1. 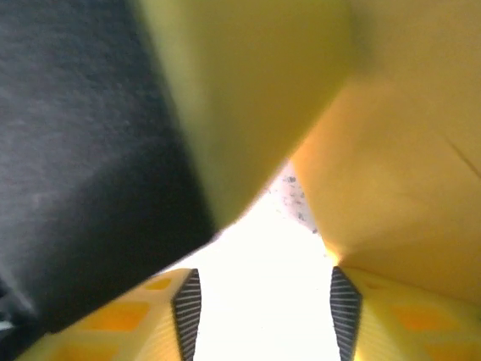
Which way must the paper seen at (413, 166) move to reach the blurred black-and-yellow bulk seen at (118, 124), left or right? left
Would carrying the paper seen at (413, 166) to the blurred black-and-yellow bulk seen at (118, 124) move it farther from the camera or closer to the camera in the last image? closer
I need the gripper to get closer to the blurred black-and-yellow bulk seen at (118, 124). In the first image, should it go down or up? up
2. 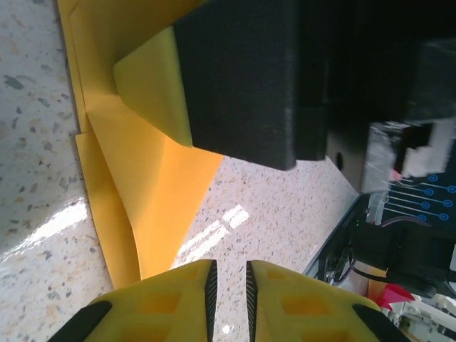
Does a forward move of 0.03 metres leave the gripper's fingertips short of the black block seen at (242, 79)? No.
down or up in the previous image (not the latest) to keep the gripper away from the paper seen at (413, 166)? down
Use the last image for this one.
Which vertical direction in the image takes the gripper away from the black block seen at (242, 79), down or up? down
